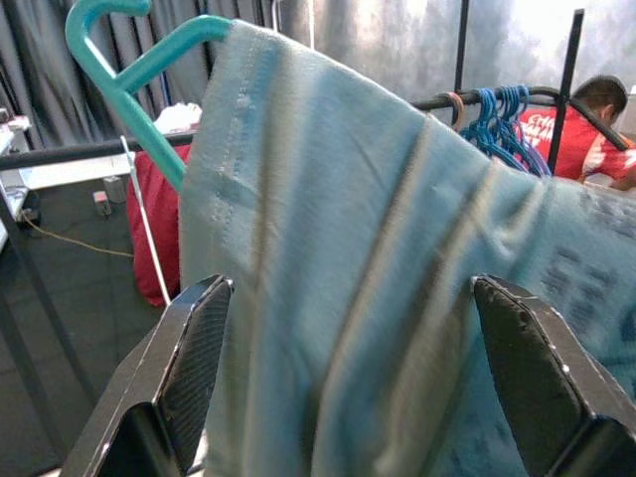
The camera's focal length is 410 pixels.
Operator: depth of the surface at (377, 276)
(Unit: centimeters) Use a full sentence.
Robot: The camera is separated from the surface at (377, 276) by 10.9 centimetres.
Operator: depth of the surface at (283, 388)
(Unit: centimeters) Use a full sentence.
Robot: The camera is separated from the surface at (283, 388) by 11.0 centimetres.
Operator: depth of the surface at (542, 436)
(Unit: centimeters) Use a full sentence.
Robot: The camera is separated from the surface at (542, 436) by 7.7 centimetres.
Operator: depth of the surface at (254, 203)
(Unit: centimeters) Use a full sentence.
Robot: The camera is separated from the surface at (254, 203) by 11.1 centimetres.
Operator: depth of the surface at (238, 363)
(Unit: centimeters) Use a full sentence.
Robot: The camera is separated from the surface at (238, 363) by 11.6 centimetres.
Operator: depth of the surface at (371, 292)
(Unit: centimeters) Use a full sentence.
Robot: The camera is separated from the surface at (371, 292) by 10.8 centimetres.
